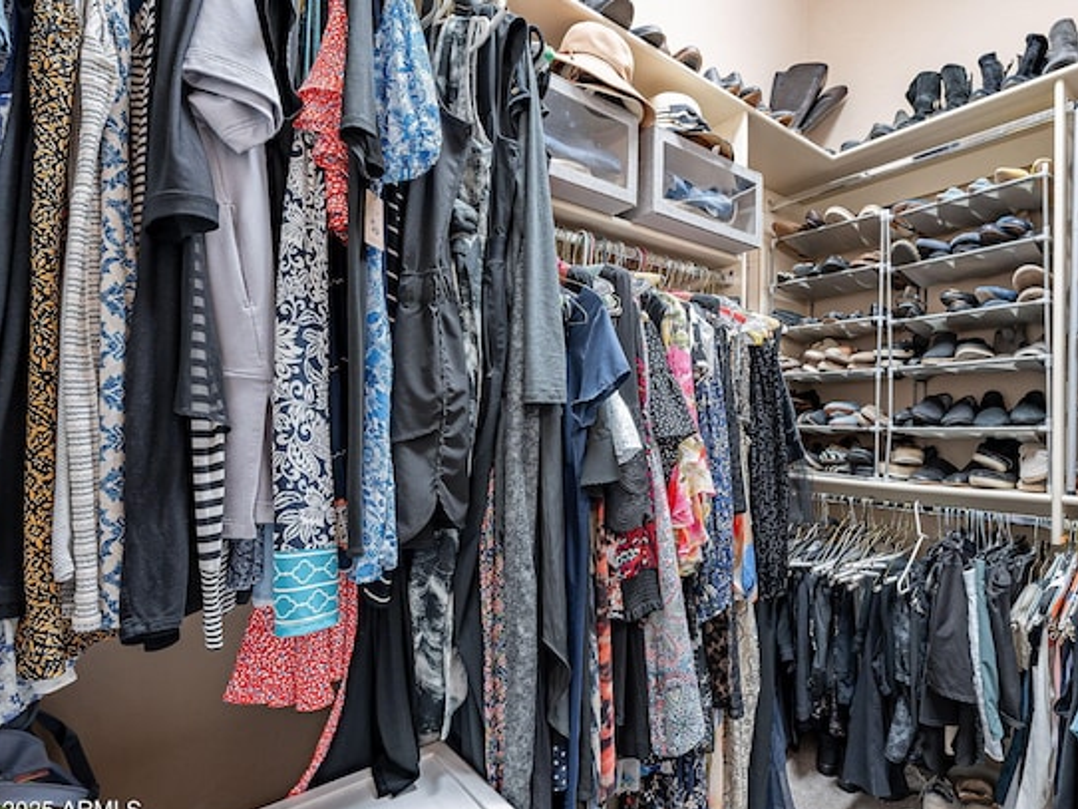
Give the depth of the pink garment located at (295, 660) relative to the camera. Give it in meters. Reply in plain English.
Maybe 0.92 m.

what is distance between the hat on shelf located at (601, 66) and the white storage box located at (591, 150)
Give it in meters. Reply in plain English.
Just about 0.16 m.

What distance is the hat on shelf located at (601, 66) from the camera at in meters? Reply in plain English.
Its depth is about 1.33 m.

